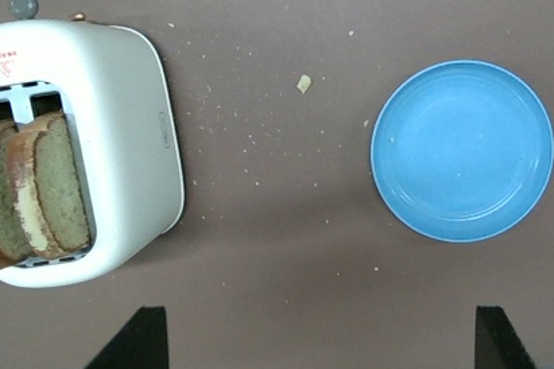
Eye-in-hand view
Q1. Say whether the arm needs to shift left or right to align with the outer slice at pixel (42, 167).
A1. Should be left.

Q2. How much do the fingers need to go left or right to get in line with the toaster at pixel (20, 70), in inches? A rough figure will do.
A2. Estimate: 10 in to the left.

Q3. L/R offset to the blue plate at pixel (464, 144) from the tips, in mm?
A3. My estimate is 129 mm to the right.

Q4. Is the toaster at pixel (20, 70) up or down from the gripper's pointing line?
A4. The gripper should go up.

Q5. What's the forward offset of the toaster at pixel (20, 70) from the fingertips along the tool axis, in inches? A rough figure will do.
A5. Around 10 in to go.

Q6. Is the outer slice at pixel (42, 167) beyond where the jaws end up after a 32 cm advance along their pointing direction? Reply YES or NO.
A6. NO

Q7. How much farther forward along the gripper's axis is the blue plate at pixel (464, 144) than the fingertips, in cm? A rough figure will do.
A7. Approximately 42 cm.

